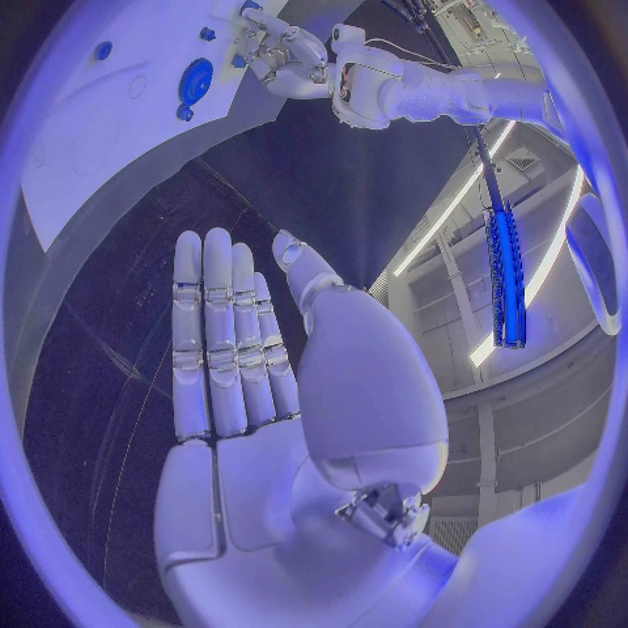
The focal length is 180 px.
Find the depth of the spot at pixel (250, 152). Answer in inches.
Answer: Its depth is about 30.2 inches.
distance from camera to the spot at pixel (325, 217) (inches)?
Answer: Around 41.0 inches.
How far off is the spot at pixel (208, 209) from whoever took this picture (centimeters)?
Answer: Estimated at 76.7 centimeters.
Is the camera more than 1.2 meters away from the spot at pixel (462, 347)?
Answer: Yes
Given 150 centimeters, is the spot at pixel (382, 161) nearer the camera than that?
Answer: Yes
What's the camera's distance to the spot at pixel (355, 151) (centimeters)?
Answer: Around 81.9 centimeters.
